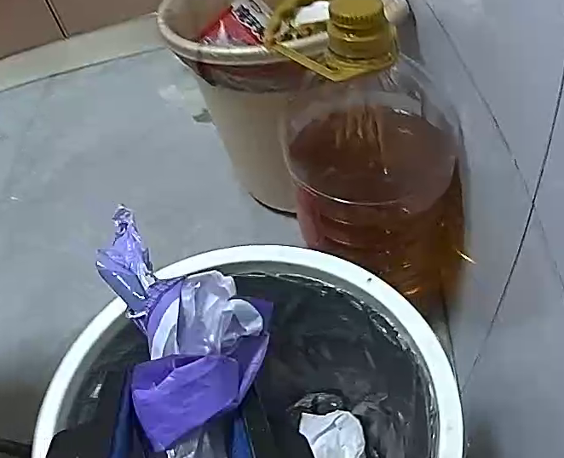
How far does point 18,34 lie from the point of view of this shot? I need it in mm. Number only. 962
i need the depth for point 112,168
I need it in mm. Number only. 829
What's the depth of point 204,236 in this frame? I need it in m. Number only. 0.707
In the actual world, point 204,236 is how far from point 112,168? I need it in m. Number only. 0.237
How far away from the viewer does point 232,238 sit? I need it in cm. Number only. 69.7
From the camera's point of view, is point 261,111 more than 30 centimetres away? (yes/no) Yes
